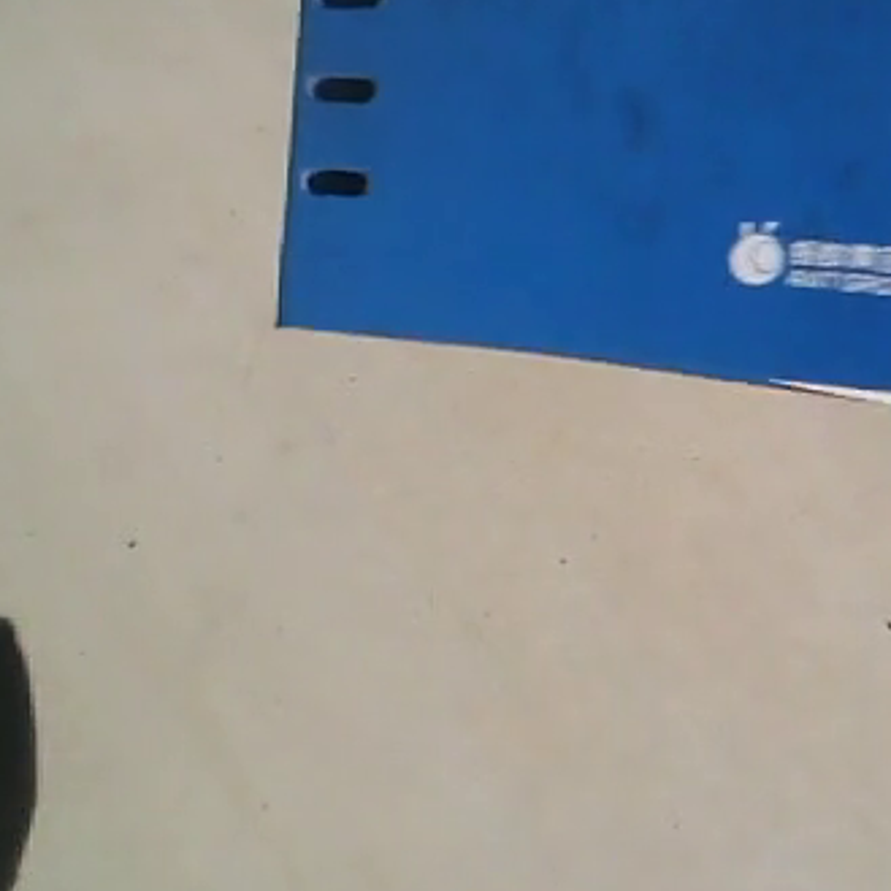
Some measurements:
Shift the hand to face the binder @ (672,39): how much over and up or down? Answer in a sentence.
Shift 0 inches right and 2 inches up.
